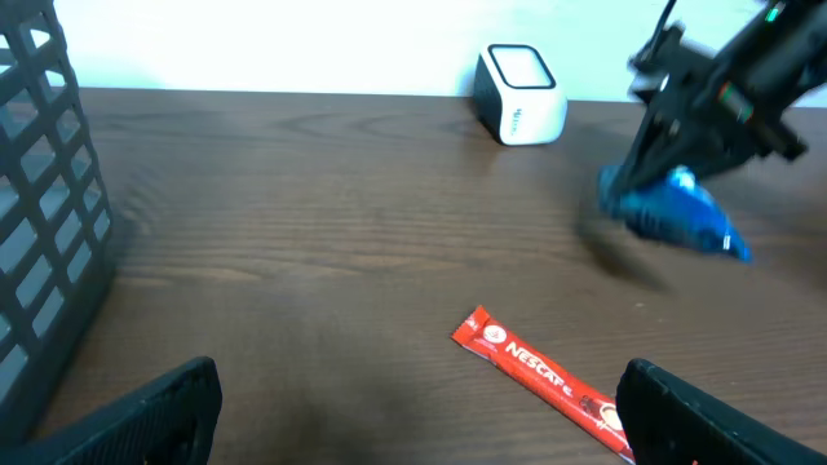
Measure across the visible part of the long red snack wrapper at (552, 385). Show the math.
True size ≈ 2.3 cm
Endpoints: (543, 398), (564, 369)
Apparent size = √((564 - 543)² + (398 - 369)²) = 36 px
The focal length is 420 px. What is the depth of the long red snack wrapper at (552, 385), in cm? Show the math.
Depth = focal length · true size / apparent size = 420 · 2.3 / 36 = 26.8 cm
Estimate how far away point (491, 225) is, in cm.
39.1
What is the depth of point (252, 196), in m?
0.386
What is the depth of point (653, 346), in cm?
30.1
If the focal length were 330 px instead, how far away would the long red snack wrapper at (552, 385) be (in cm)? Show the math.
Depth = focal length · true size / apparent size = 330 · 2.3 / 36 = 21.1 cm
